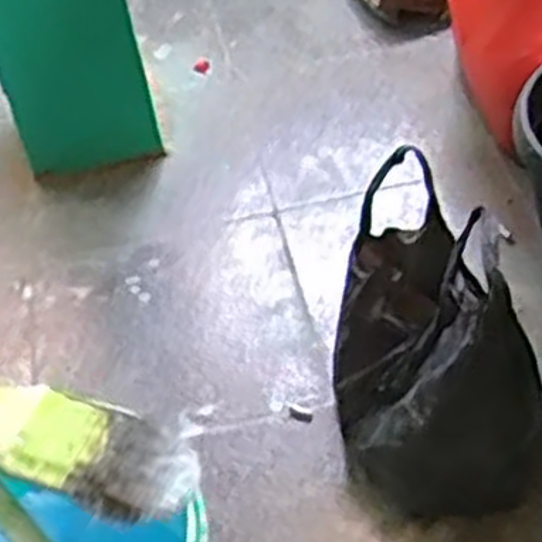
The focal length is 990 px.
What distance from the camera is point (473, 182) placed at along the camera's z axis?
4.306ft

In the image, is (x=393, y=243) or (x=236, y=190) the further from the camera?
(x=236, y=190)

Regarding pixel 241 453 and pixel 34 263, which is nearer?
pixel 241 453

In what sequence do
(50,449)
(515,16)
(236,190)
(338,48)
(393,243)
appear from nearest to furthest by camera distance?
(50,449), (393,243), (515,16), (236,190), (338,48)

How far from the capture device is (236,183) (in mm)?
1377

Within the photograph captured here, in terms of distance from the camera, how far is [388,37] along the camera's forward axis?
5.118 feet

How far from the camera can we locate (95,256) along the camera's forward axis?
128.2 cm

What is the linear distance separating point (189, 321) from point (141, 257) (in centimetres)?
12.9

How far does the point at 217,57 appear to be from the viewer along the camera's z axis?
155.0 cm

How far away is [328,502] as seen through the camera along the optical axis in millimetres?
979

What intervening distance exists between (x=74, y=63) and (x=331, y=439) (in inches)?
21.22

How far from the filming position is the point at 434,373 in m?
0.926

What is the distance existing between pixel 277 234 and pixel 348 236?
0.340 feet

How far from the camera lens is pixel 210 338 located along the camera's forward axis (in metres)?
1.148

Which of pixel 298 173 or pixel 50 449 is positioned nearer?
pixel 50 449

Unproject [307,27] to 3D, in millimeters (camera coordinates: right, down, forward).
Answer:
(59, -404, 1630)

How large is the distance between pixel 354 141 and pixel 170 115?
11.46 inches

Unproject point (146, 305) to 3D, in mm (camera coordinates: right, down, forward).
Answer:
(-146, 40, 1197)

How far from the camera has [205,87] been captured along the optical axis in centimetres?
154.1

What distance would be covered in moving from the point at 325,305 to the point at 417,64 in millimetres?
512

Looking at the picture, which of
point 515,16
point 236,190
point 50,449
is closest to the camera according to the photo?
point 50,449

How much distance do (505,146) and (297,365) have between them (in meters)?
0.439

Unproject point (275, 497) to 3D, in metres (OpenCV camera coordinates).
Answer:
(0.006, 0.220, 0.985)
